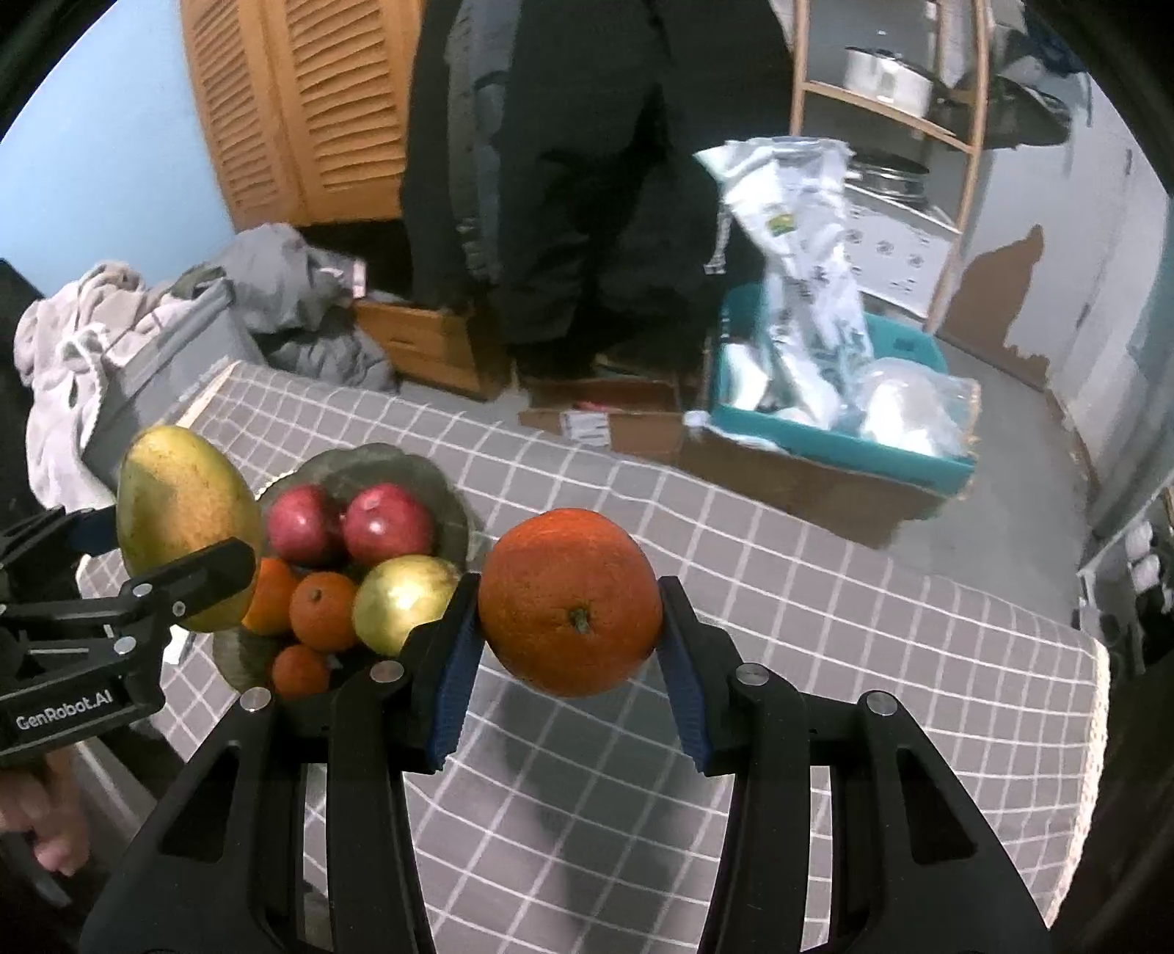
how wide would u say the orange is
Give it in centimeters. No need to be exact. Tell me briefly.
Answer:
4 cm or so.
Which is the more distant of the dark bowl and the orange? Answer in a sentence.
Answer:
The dark bowl, it's more distant.
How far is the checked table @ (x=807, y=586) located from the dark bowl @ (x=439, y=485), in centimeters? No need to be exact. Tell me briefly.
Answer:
29 cm
